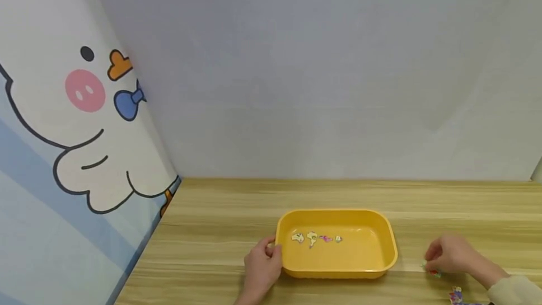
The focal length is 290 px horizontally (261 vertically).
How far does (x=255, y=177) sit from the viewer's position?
844 mm

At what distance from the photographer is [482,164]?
0.72 meters

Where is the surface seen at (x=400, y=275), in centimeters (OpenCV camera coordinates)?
(26.8, 28.4, 55.2)

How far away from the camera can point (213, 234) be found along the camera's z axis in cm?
70.6

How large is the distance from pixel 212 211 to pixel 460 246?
0.57 meters

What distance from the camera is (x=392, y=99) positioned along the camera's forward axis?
663mm

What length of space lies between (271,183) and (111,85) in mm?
452

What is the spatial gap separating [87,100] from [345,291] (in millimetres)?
655

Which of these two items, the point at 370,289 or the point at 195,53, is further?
the point at 195,53

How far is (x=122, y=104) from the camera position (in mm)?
688

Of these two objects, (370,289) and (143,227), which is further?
(143,227)

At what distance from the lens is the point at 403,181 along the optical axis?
0.75 m

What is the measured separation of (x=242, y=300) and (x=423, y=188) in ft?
1.81

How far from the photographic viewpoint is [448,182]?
28.86 inches

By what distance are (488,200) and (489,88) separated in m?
0.31

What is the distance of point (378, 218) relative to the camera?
2.112 feet

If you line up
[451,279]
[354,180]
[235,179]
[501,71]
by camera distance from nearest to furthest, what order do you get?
[451,279] → [501,71] → [354,180] → [235,179]

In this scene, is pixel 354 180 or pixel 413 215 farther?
pixel 354 180

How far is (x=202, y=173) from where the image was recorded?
2.840 feet

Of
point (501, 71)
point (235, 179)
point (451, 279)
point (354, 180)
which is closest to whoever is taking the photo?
point (451, 279)

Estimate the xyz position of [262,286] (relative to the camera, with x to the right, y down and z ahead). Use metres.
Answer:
(-0.015, 0.253, 0.473)

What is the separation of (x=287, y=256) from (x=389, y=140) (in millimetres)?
411

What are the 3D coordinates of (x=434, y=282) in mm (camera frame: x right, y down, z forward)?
(329, 291, 527)
